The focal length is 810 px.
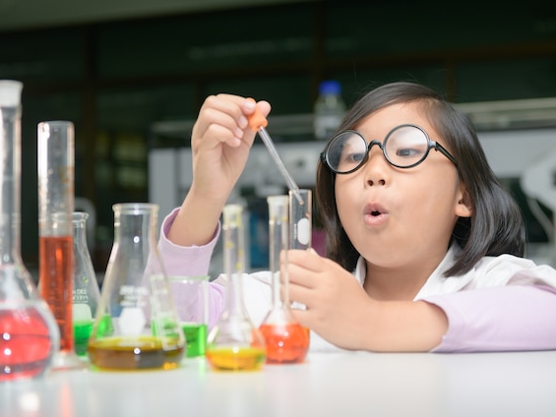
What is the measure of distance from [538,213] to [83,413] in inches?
103

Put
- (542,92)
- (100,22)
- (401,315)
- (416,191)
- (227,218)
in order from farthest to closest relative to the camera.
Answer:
(100,22)
(542,92)
(416,191)
(401,315)
(227,218)

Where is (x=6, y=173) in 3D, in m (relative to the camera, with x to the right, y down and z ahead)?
(-0.22, -0.03, 0.66)

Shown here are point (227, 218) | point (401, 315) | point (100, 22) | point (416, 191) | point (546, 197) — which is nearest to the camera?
point (227, 218)

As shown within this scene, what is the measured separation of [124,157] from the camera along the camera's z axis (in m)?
5.91

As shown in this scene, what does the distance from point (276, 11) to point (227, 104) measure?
468 centimetres

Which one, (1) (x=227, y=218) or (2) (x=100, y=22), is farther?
(2) (x=100, y=22)

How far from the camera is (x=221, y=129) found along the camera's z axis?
994 millimetres

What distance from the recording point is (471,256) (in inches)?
49.3

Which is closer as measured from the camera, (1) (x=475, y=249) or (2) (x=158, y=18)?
(1) (x=475, y=249)

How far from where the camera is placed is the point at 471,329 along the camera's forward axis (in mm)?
850

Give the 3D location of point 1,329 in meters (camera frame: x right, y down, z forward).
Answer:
(-0.22, 0.10, 0.65)

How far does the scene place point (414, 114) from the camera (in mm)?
1263

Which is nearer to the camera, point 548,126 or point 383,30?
point 548,126

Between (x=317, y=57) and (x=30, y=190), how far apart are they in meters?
2.41

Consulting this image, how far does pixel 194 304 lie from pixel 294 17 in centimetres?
477

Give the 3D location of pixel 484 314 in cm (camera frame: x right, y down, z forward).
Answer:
(22, 11, 87)

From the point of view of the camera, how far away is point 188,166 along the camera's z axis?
10.3 feet

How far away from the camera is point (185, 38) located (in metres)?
5.72

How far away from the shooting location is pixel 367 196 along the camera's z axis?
1.19 m

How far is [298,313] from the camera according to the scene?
0.82 metres

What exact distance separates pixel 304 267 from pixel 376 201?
15.3 inches

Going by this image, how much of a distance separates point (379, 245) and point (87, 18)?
5.04 m
